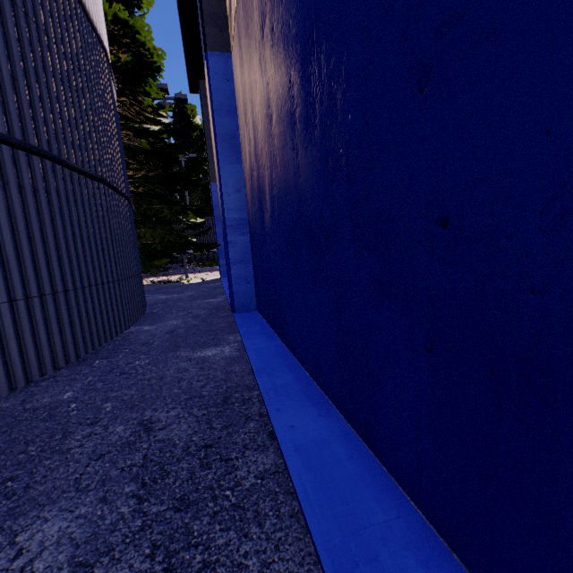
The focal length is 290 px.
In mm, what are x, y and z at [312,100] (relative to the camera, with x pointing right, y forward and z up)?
(181, 1968, 1276)

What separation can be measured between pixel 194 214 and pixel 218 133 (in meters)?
9.69

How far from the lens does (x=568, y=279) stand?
66 centimetres

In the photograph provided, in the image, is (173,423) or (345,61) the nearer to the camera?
(345,61)

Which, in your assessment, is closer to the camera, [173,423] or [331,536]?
[331,536]

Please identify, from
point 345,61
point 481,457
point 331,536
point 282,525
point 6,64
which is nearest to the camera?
point 481,457

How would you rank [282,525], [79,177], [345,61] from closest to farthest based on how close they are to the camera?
1. [282,525]
2. [345,61]
3. [79,177]

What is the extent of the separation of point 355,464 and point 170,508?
102 cm

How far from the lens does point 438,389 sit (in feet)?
3.63

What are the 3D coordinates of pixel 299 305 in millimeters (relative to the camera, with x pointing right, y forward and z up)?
(130, 2867, -193)

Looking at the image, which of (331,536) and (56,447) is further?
(56,447)

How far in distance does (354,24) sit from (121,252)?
5704 mm

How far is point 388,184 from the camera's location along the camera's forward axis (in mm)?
1267

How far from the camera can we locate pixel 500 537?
91 centimetres

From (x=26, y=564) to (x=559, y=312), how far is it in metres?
2.24

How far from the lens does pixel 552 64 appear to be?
642 mm

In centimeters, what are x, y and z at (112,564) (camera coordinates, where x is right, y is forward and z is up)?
(-76, 125, -121)

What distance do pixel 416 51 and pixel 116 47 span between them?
46.8ft

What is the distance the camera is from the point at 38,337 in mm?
3471

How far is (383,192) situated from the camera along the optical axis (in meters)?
1.30

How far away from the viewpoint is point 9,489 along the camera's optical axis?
1.73 m

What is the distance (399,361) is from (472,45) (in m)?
1.16

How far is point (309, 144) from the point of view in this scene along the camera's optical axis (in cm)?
212
